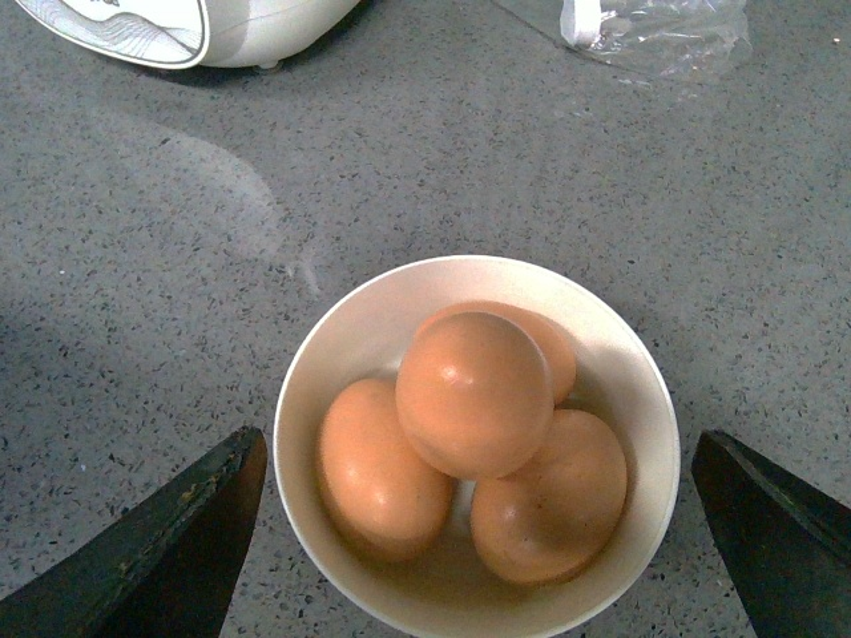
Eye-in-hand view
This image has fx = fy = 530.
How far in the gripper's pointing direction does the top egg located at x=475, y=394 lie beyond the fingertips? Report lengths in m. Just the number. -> 0.023
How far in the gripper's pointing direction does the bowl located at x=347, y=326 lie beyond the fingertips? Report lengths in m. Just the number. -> 0.074
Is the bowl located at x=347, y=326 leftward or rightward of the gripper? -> left
